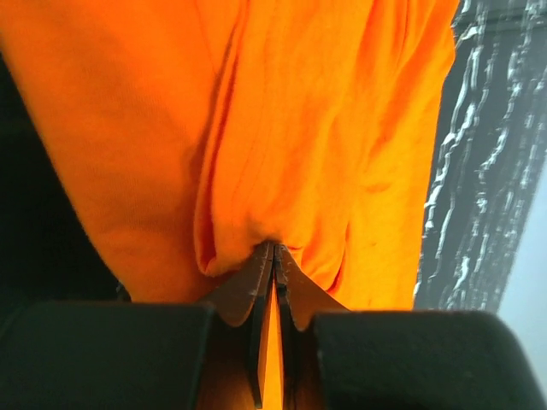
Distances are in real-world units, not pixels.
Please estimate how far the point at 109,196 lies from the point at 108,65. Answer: 0.040 meters.
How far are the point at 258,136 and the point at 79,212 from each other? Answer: 0.070 meters.
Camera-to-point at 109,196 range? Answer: 0.107 meters.
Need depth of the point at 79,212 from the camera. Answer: 0.102 meters.
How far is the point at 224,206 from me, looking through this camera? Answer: 0.128 meters.
